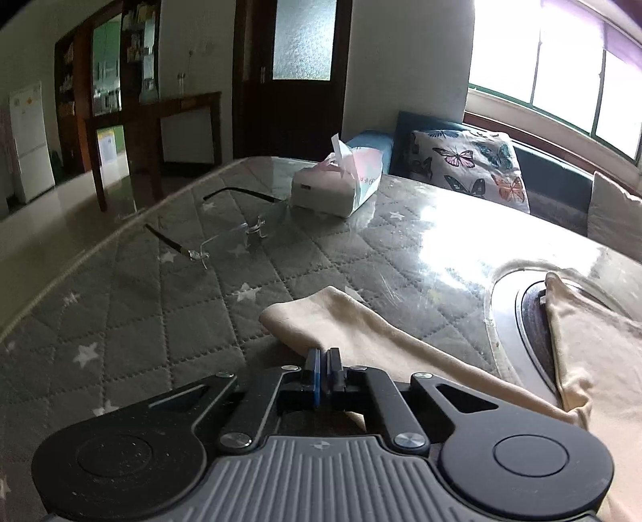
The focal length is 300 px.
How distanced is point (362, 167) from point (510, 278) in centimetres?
22.8

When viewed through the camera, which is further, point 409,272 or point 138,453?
point 409,272

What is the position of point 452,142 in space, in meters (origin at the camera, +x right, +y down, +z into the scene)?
(0.670, -0.731, 1.323)

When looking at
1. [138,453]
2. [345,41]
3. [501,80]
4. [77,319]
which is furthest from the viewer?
[501,80]

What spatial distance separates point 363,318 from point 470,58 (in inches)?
77.77

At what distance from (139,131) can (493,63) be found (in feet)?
10.303

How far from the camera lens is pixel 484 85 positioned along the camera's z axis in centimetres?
180.8

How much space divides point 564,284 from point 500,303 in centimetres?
10.2

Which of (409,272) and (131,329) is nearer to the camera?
(131,329)

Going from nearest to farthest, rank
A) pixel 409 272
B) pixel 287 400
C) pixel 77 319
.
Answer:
1. pixel 287 400
2. pixel 77 319
3. pixel 409 272

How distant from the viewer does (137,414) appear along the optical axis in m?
0.063

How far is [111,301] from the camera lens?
0.722 feet

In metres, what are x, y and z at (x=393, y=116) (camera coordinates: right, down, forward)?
(0.442, -1.048, 1.629)

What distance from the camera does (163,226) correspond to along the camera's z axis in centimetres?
32.7

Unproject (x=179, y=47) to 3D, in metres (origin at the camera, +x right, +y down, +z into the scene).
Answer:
(-1.163, -1.902, 1.633)

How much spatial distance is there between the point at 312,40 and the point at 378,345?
7.984ft

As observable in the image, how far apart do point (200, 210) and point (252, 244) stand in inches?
4.70

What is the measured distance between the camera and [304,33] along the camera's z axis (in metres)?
1.696

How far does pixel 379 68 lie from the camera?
1.485 m

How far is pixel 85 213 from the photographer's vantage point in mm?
1914

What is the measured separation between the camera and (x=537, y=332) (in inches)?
9.11

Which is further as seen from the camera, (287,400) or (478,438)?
(287,400)

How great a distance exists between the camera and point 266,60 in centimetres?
182.2
